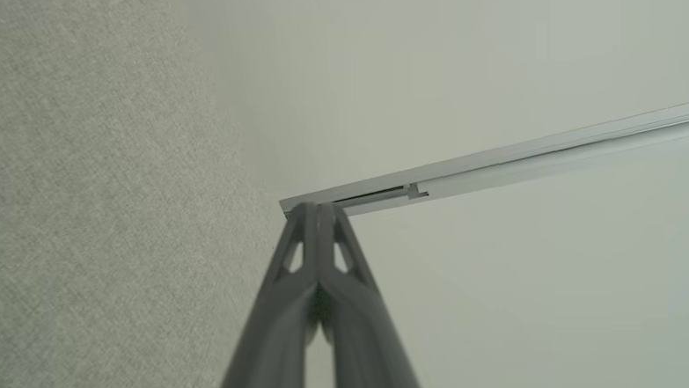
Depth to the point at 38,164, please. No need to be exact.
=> 17 centimetres
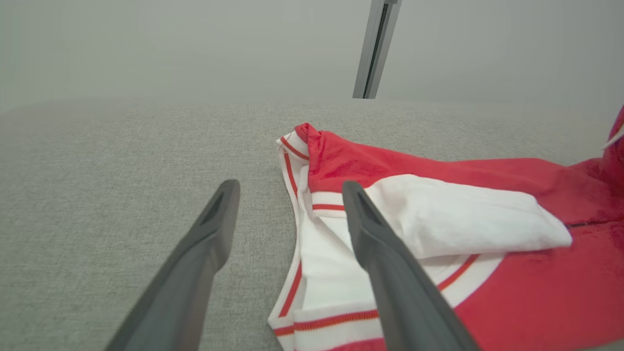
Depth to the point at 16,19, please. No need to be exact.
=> 53 centimetres
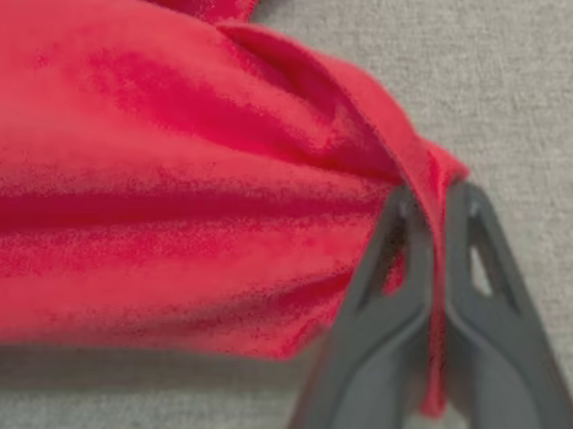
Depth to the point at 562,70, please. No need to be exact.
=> 18 centimetres
